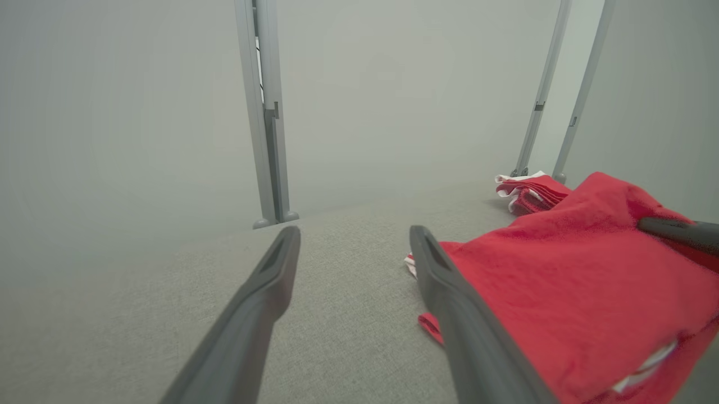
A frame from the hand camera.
[request] how far is the garment near (x=573, y=280) from the point at (x=399, y=115) in real life
[reply] 61.2 centimetres.
[request] Give me the range from the camera to the garment near (x=573, y=280).
[reply] 20.8 centimetres.
[request] how far apart the point at (x=623, y=191) and the point at (x=601, y=163)
[reply] 87.8 centimetres.
[request] Are the camera and the point at (x=623, y=191) separated by more than 33 centimetres? (Y/N)
[reply] N.
[request] What is the distance between the camera and the point at (x=280, y=347)?
[reply] 19.3 centimetres.
